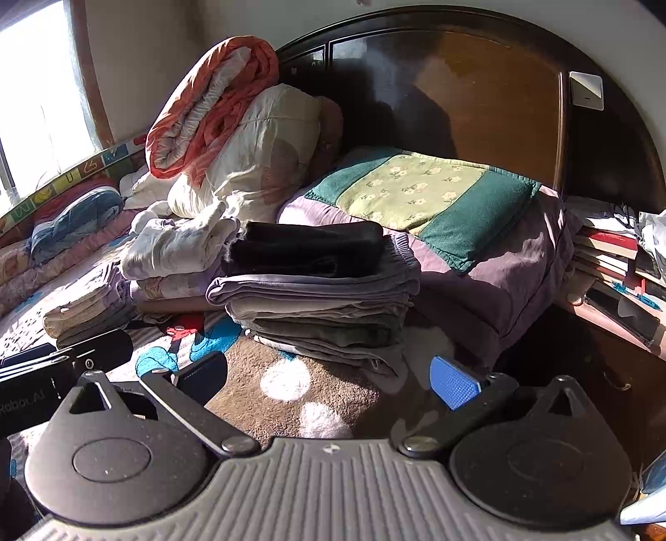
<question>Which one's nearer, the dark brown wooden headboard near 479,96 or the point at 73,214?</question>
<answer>the dark brown wooden headboard near 479,96</answer>
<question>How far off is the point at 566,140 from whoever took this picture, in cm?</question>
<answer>approximately 44.5 cm</answer>
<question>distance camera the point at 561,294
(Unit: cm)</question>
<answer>approximately 43.0 cm</answer>
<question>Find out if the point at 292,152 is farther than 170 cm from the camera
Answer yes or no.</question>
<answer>no</answer>
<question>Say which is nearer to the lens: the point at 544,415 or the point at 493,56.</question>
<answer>the point at 544,415</answer>
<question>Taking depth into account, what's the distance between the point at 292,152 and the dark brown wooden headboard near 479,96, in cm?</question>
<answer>approximately 50.2 cm</answer>
